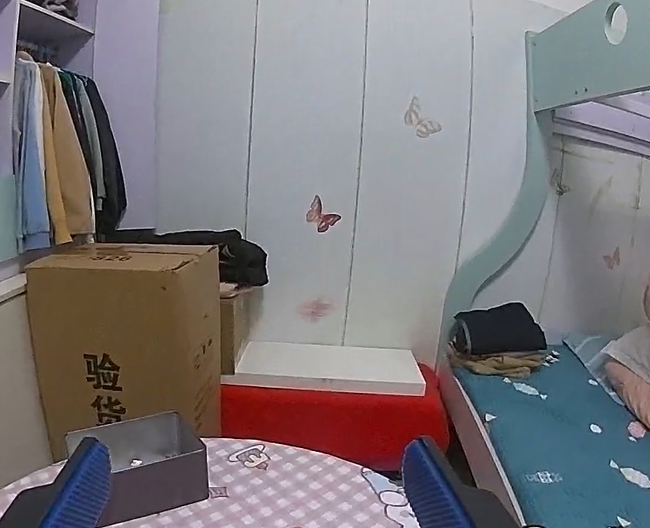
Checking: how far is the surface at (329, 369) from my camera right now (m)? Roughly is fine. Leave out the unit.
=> 1.6
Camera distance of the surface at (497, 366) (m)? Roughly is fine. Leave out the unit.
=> 1.5
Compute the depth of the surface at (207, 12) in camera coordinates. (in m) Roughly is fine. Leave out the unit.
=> 1.5
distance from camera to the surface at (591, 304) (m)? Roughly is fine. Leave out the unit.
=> 1.7
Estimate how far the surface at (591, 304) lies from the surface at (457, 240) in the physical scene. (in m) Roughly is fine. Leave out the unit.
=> 0.7
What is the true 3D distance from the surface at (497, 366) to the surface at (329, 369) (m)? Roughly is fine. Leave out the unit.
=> 0.6
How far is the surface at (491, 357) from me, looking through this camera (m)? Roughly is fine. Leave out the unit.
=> 1.5
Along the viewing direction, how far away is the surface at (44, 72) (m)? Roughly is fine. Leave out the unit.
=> 1.1
